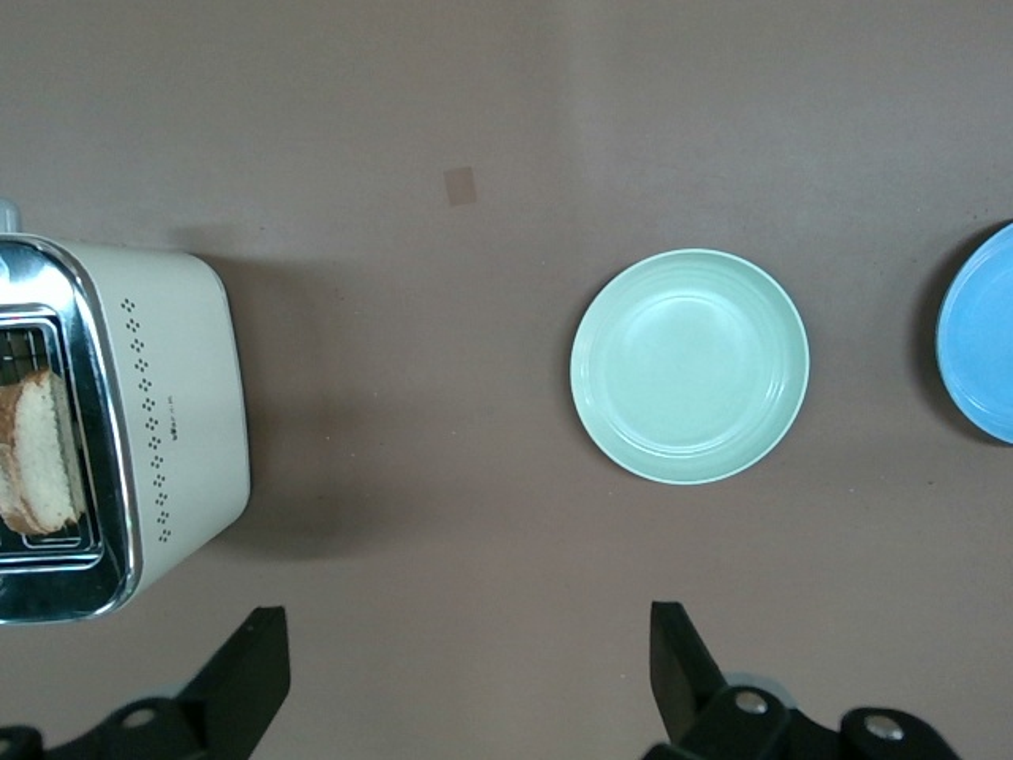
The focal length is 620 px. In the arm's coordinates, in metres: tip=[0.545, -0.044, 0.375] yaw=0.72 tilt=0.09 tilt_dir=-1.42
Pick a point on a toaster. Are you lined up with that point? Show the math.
Toaster: pixel (132, 325)
Going straight down, the gripper lands at: (521, 385)
Gap right in the picture: about -0.249 m
Gap up in the picture: about 0.067 m
Picture right, in the arm's axes = (cos(yaw), sin(yaw)) = (cos(0.72), sin(0.72)) = (0.752, 0.659)
Picture up, in the arm's axes = (-sin(yaw), cos(yaw)) = (-0.659, 0.752)
Move = gap right * picture right + gap up * picture up = -0.249 * (0.752, 0.659) + 0.067 * (-0.659, 0.752) = (-0.231, -0.114) m
Target = tip + move = (0.545, -0.044) + (-0.231, -0.114) = (0.314, -0.158) m
Length of the move = sqrt((-0.231)^2 + (-0.114)^2) = 0.258 m
Lined up (within 0.02 m)? 0.258 >= 0.02, so no
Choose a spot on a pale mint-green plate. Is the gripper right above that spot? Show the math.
Pale mint-green plate: pixel (690, 349)
Going straight down, the gripper lands at: (521, 385)
Gap right in the picture: about 0.147 m
Gap up in the picture: about 0.031 m
Picture right, in the arm's axes = (cos(yaw), sin(yaw)) = (cos(0.72), sin(0.72)) = (0.752, 0.659)
Picture up, in the arm's axes = (-sin(yaw), cos(yaw)) = (-0.659, 0.752)
Move = gap right * picture right + gap up * picture up = 0.147 * (0.752, 0.659) + 0.031 * (-0.659, 0.752) = (0.090, 0.120) m
Target = tip + move = (0.545, -0.044) + (0.090, 0.120) = (0.635, 0.076) m
Length of the move = sqrt(0.090^2 + 0.120^2) = 0.150 m
Lined up (within 0.02 m)? 0.150 >= 0.02, so no
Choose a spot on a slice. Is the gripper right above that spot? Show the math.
Slice: pixel (40, 471)
Going straight down, the gripper lands at: (521, 385)
Gap right in the picture: about -0.275 m
Gap up in the picture: about -0.014 m
Picture right, in the arm's axes = (cos(yaw), sin(yaw)) = (cos(0.72), sin(0.72)) = (0.752, 0.659)
Picture up, in the arm's axes = (-sin(yaw), cos(yaw)) = (-0.659, 0.752)
Move = gap right * picture right + gap up * picture up = -0.275 * (0.752, 0.659) + (-0.014) * (-0.659, 0.752) = (-0.198, -0.192) m
Target = tip + move = (0.545, -0.044) + (-0.198, -0.192) = (0.347, -0.236) m
Length of the move = sqrt((-0.198)^2 + (-0.192)^2) = 0.276 m
Lined up (within 0.02 m)? 0.276 >= 0.02, so no
